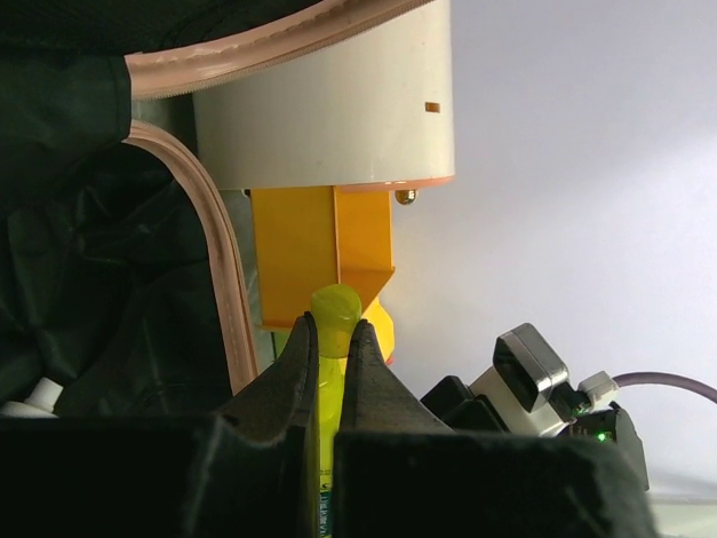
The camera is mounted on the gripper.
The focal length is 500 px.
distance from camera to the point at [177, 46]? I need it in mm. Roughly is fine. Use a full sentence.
Measured from the camera, the point at [177, 46] is 252 millimetres away.
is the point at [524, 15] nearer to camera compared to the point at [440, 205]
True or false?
true
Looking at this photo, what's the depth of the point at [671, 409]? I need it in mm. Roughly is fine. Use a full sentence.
The camera is separated from the point at [671, 409] by 846 millimetres.
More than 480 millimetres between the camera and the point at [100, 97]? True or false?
false
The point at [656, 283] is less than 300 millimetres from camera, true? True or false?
false
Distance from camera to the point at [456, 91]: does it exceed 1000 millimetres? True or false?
false
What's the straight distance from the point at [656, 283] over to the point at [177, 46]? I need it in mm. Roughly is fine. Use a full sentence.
The distance separating the point at [656, 283] and the point at [177, 46] is roughly 772 millimetres.
